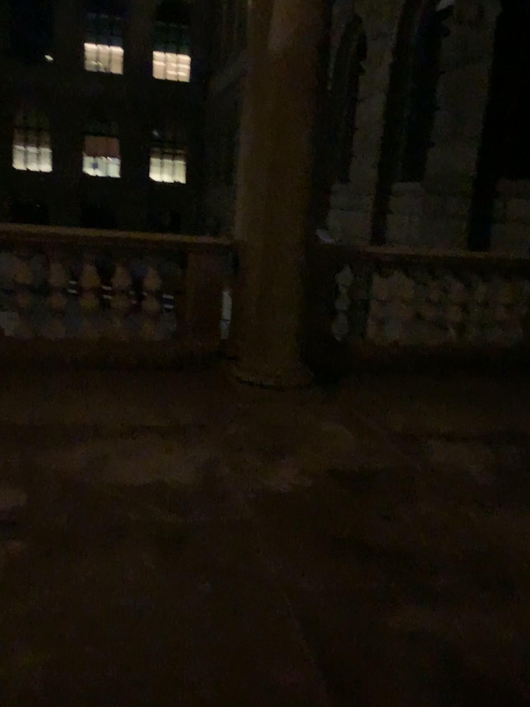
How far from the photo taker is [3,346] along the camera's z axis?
15.6 ft

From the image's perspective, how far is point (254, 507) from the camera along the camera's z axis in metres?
2.91

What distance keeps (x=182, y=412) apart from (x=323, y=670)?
2.24 m

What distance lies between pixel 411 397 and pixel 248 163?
202cm

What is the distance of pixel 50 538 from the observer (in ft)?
8.23

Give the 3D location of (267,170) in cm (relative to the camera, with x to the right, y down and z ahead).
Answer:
(2, -119, 430)

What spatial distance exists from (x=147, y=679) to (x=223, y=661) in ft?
0.73

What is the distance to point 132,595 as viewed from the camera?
2.20 metres

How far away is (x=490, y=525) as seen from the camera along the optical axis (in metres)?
2.91

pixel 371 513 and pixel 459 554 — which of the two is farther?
pixel 371 513

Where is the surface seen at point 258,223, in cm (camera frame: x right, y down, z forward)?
(-5, -88, 448)

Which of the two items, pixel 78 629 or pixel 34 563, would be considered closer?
pixel 78 629

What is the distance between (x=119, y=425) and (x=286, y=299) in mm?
1349

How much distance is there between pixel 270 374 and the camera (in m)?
4.45

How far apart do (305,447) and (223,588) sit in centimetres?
142

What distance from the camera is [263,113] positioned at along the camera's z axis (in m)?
4.31

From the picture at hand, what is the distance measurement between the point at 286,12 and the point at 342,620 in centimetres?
341

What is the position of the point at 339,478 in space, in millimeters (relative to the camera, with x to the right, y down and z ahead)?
(364, 610, 3268)

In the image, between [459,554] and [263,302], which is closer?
[459,554]

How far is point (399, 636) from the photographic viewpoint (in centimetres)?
212

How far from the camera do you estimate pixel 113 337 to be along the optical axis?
15.9 feet

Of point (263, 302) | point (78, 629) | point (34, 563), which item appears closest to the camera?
point (78, 629)

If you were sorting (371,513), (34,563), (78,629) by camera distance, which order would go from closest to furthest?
(78,629) < (34,563) < (371,513)
